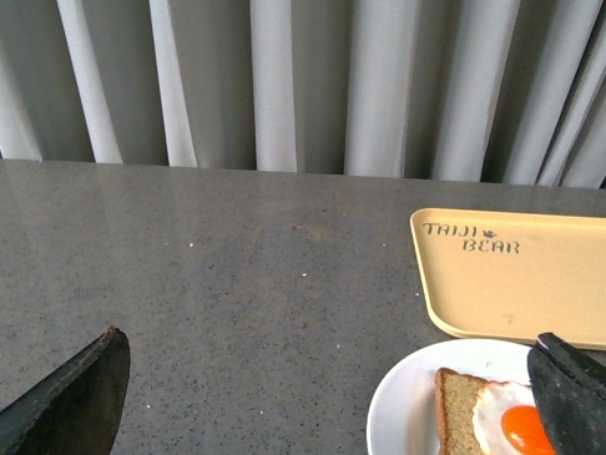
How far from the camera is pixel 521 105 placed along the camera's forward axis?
668mm

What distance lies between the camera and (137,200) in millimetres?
657

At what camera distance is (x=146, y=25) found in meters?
0.651

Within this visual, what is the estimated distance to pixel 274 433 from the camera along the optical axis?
0.352m

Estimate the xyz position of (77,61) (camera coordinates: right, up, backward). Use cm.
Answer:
(-29.8, 21.9, -64.6)

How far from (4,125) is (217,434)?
0.611 m

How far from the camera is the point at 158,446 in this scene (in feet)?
1.110

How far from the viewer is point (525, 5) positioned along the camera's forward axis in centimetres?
59.7

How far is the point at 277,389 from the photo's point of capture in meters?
0.386

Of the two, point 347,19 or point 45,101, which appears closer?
point 347,19

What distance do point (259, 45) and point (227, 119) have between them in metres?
0.120

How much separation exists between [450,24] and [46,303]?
22.16 inches

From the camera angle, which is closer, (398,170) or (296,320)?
(296,320)

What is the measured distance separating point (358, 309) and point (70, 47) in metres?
0.503

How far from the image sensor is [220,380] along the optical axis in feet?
1.286

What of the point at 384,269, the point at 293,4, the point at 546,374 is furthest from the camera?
the point at 293,4

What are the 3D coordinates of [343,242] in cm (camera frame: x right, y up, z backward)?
(4.6, -1.7, -57.1)
